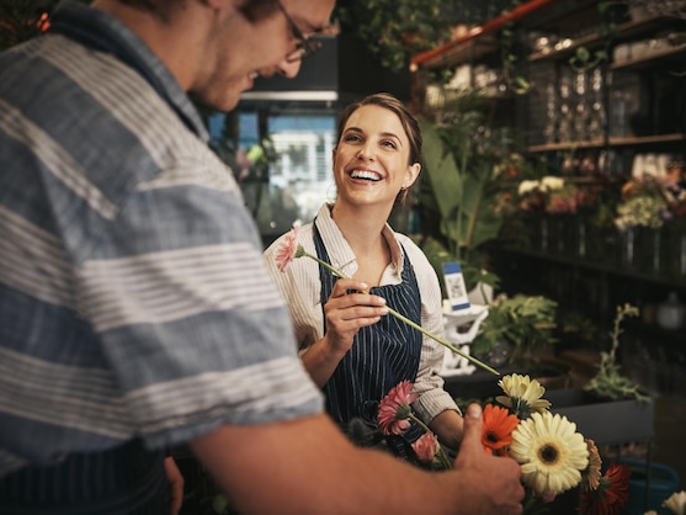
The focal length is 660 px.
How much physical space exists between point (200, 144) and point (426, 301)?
83 centimetres

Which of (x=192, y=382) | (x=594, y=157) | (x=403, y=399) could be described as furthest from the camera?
(x=594, y=157)

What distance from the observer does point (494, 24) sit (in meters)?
5.39

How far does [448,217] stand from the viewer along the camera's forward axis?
2.72 meters

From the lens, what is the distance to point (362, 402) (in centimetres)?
128

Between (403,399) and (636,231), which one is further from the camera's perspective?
(636,231)

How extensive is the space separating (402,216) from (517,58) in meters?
5.77

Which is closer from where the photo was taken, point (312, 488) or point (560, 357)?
point (312, 488)

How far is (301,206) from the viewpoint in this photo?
14.0ft

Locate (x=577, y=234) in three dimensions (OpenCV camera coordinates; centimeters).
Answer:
(178, -17, 502)

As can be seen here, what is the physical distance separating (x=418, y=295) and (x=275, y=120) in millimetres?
3077

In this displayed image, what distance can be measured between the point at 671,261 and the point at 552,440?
3608 millimetres

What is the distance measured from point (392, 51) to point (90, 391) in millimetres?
3840

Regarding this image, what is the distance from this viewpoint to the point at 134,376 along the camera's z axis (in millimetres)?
542

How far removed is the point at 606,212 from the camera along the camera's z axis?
445 centimetres

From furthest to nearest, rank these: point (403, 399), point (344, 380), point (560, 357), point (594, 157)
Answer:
point (594, 157) > point (560, 357) > point (344, 380) > point (403, 399)

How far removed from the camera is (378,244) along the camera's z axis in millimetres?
1414

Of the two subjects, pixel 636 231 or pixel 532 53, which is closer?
pixel 636 231

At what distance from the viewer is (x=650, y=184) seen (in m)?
4.12

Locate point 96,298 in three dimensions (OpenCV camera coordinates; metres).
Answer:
(-0.20, 0.03, 0.54)

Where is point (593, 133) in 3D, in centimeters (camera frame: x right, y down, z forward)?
(220, -109, 579)

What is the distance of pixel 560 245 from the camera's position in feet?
17.3

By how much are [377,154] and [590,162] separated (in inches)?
198
